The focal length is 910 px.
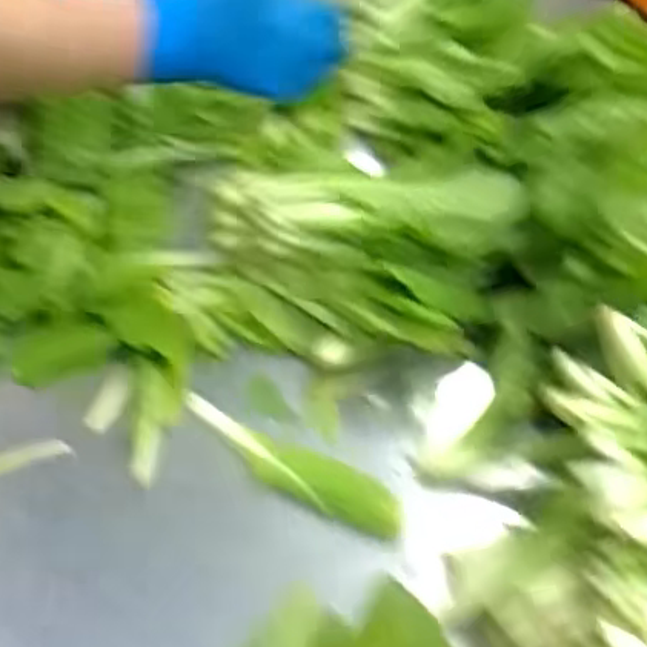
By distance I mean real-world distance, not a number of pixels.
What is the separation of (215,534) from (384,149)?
39.2 cm

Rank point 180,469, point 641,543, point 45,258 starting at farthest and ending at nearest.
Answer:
point 45,258 → point 180,469 → point 641,543

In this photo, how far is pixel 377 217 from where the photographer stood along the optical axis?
0.67 metres

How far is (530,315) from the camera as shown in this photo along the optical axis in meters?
0.65

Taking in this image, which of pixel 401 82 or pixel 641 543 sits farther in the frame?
pixel 401 82

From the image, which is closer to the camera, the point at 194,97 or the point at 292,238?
the point at 292,238

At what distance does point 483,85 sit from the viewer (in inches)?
31.87

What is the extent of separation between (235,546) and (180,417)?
10.1 centimetres

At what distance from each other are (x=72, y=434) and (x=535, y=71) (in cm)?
49.8

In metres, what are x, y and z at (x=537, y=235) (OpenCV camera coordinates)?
(0.155, -0.064, 0.654)

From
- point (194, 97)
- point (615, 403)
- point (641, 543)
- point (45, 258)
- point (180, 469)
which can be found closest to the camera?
point (641, 543)

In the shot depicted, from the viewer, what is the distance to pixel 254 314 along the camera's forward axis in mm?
674

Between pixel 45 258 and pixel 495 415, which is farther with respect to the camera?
pixel 45 258

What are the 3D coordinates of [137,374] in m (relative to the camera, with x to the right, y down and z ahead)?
(-0.130, 0.035, 0.635)

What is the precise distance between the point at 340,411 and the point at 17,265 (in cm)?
25.7

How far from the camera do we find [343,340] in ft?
2.14

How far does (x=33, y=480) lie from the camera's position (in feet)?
1.94

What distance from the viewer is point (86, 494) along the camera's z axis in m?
0.59

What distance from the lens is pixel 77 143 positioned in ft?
2.40

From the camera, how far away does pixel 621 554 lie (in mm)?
477

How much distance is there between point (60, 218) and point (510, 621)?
0.42m

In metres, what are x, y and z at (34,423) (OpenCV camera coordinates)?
(-0.194, 0.067, 0.611)

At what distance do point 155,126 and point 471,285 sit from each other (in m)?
0.31
